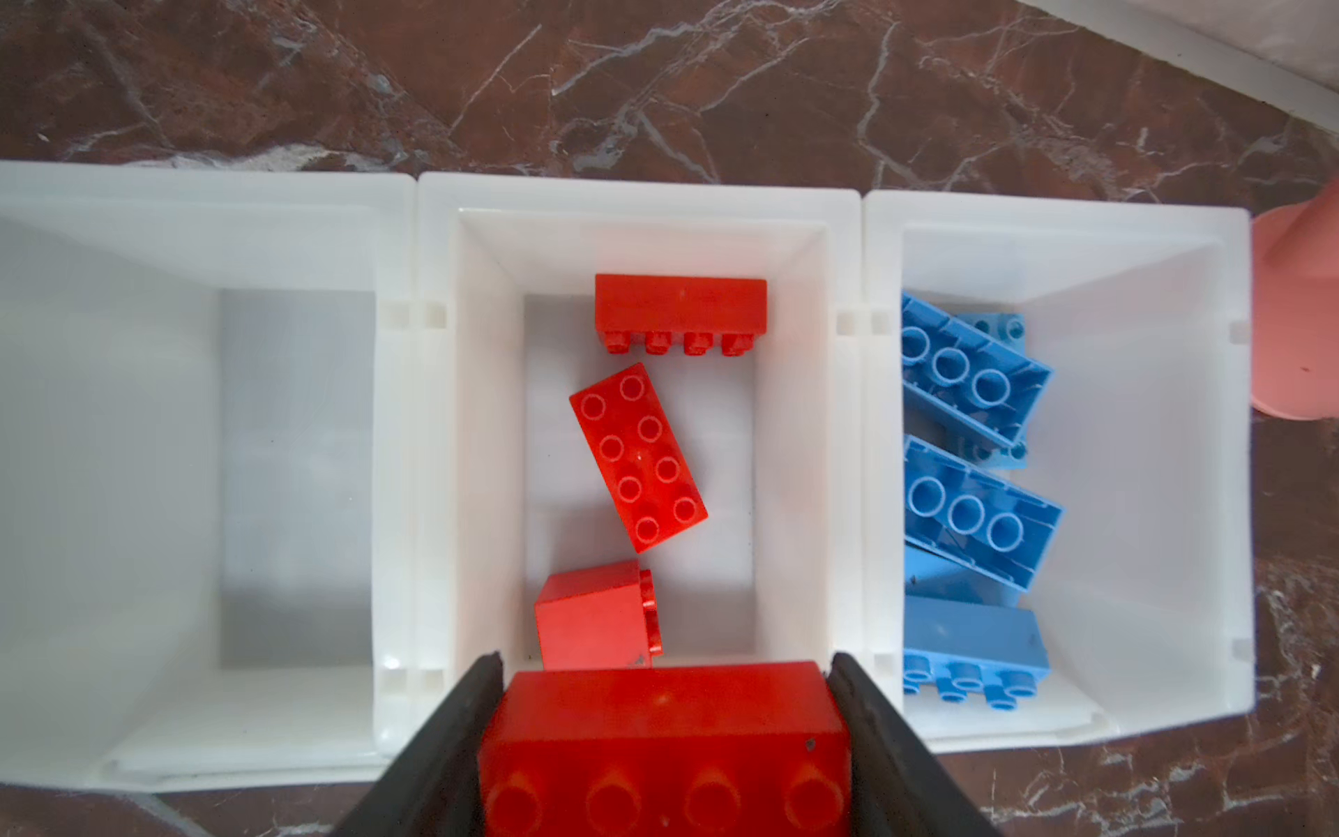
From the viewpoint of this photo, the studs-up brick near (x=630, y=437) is 7.2 inches away.
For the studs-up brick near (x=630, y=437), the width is 1.2 inches.
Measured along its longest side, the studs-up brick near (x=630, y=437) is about 2.5 inches.
